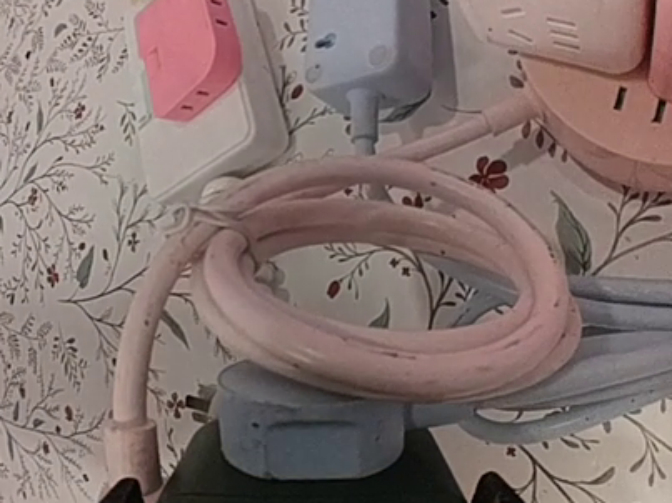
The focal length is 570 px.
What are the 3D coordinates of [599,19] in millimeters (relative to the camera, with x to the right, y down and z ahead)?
(63, -54, 118)

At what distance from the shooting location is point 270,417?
3.33 inches

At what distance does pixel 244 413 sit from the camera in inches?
3.40

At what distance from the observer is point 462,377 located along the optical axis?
0.089 meters

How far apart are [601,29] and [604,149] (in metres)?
0.036

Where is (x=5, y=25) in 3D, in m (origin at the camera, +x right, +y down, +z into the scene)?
(-0.345, -0.234, 0.493)

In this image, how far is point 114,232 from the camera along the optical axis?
0.349 m

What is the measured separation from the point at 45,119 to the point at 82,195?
0.099 metres

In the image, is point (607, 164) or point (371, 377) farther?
point (607, 164)

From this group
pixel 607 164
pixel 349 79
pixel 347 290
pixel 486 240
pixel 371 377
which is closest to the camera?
pixel 371 377

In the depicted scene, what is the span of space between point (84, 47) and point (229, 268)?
1.223ft

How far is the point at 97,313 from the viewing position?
0.357 metres

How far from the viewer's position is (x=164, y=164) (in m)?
0.276

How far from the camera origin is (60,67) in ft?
1.339

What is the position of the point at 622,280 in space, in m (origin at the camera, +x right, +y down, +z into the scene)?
(0.100, 0.011, 0.181)

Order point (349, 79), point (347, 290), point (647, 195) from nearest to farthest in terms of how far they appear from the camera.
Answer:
1. point (647, 195)
2. point (349, 79)
3. point (347, 290)

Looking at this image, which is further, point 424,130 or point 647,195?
point 424,130

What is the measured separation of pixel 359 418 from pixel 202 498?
0.028 meters

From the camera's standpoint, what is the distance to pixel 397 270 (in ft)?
0.778

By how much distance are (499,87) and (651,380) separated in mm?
124

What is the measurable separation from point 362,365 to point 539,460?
0.486ft

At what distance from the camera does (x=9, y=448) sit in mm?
440

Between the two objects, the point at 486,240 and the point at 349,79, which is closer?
the point at 486,240
